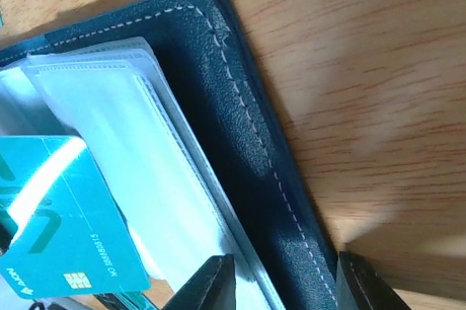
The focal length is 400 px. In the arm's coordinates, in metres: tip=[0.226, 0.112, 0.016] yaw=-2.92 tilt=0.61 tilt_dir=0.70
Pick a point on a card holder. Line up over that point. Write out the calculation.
Card holder: pixel (190, 26)
Going straight down, the gripper lands at: (293, 265)
Error right in the picture ≈ -0.022 m
Error up in the picture ≈ 0.056 m
Picture right, in the arm's axes = (cos(yaw), sin(yaw)) = (cos(-2.92), sin(-2.92)) = (-0.976, -0.220)
Picture up, in the arm's axes = (-sin(yaw), cos(yaw)) = (0.220, -0.976)
Move = error right × picture right + error up × picture up = -0.022 × (-0.976, -0.220) + 0.056 × (0.220, -0.976) = (0.034, -0.050) m
Goal = tip + move = (0.226, 0.112) + (0.034, -0.050) = (0.260, 0.062) m
Length of the move = √(0.034² + (-0.050)²) = 0.060 m
Lined up to begin with (within 0.02 m)? 0.060 ≥ 0.02, so no
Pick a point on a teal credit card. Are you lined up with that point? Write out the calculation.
Teal credit card: pixel (40, 185)
Going straight down, the gripper lands at: (293, 265)
Error right in the picture ≈ -0.085 m
Error up in the picture ≈ -0.005 m, ignoring height (the point only appears above the landing spot because of the viewpoint)
Picture right, in the arm's axes = (cos(yaw), sin(yaw)) = (cos(-2.92), sin(-2.92)) = (-0.976, -0.220)
Picture up, in the arm's axes = (-sin(yaw), cos(yaw)) = (0.220, -0.976)
Move = error right × picture right + error up × picture up = -0.085 × (-0.976, -0.220) + (-0.005) × (0.220, -0.976) = (0.082, 0.024) m
Goal = tip + move = (0.226, 0.112) + (0.082, 0.024) = (0.308, 0.136) m
Length of the move = √(0.082² + 0.024²) = 0.085 m
Lined up (within 0.02 m)? 0.085 ≥ 0.02, so no
